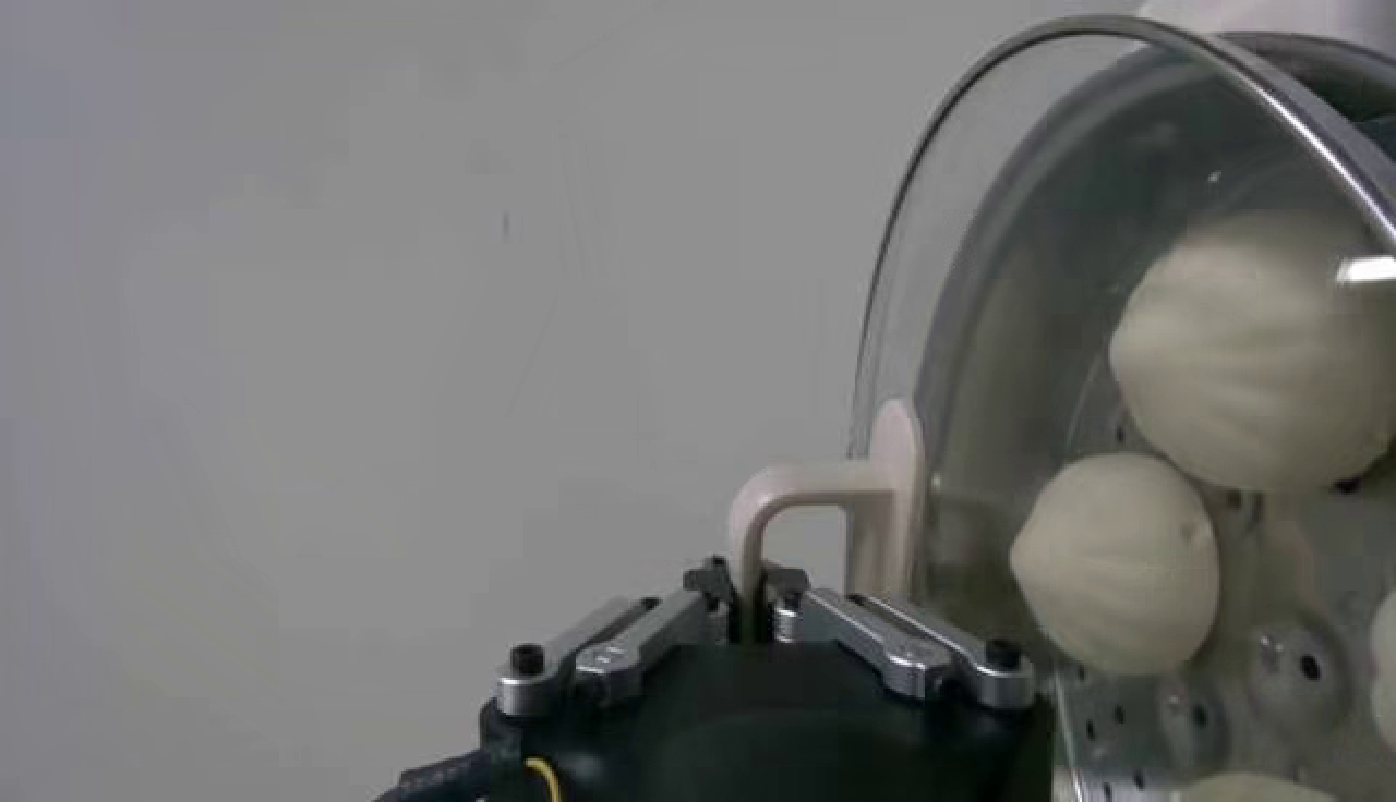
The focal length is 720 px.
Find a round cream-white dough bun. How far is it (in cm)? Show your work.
Pixel: (1253, 347)
Endpoints: (1252, 212), (1252, 489)
Size in pixels = 489 - 212 = 277 px
Actual size: about 7.1 cm
Depth = focal length * actual size / size in pixels = 720 * 7.1 / 277 = 18.5 cm
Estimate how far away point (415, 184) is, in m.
0.48
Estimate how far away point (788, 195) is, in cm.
48.3
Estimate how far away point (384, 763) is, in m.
0.52
